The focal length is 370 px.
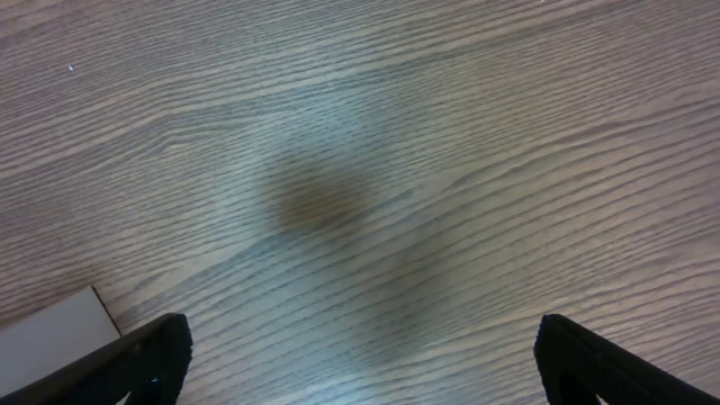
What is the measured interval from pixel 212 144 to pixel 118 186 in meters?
0.070

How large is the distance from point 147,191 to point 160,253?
0.044 meters

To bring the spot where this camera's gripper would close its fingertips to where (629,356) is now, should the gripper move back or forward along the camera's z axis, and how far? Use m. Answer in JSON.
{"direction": "back", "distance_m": 0.027}

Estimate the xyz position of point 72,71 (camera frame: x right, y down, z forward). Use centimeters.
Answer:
(-18.8, -8.6, 24.0)

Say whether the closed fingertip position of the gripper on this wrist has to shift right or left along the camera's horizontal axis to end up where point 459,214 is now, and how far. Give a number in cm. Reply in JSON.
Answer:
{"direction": "right", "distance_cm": 7.7}

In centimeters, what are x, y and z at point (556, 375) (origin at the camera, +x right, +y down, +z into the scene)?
(4.7, 4.1, 8.5)

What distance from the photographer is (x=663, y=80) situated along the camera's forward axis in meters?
0.274

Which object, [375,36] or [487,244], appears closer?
[375,36]

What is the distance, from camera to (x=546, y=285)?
283 mm

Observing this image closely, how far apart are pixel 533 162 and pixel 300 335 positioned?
0.711 ft

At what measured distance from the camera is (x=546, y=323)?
90 mm

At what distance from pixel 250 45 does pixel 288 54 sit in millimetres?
26

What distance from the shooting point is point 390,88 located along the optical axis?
258mm

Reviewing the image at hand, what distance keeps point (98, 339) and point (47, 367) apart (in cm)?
4.0

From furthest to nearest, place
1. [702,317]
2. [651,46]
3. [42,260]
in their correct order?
[702,317], [651,46], [42,260]

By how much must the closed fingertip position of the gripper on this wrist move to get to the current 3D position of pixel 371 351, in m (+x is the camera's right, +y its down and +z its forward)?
(0.012, 0.080, 0.182)

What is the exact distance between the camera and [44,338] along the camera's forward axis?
0.838 ft

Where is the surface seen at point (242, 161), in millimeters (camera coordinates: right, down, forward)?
(-80, -28, 255)

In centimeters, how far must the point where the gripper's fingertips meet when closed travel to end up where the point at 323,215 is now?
17.2

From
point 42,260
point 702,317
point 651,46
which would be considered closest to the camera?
point 42,260

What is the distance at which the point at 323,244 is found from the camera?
26.5cm

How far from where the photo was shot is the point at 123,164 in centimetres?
24.8

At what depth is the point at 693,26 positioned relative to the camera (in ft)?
0.891

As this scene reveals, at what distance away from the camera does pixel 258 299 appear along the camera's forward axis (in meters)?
0.265
